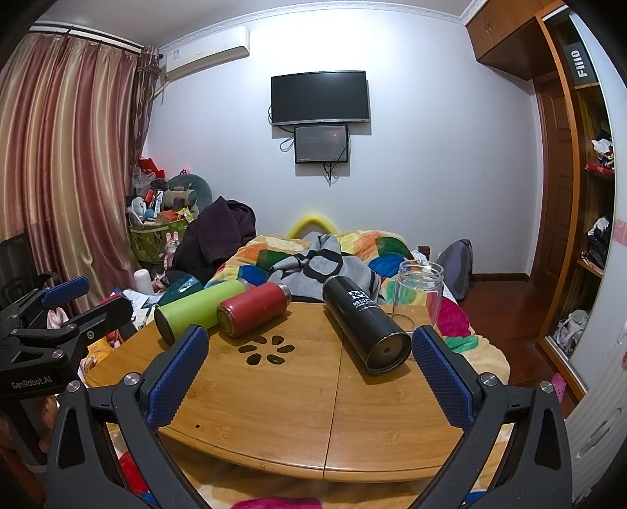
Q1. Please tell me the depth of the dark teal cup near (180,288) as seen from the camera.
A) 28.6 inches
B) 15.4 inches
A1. B

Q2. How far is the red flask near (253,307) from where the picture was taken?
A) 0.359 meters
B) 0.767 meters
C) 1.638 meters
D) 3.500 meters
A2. A

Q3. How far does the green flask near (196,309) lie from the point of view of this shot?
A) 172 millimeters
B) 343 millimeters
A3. B

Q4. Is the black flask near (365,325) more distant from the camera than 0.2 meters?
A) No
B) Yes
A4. B

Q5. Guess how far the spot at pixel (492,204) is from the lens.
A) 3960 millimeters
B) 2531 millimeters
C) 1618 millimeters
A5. C

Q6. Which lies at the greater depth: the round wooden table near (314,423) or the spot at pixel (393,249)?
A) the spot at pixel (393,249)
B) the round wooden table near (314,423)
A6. A

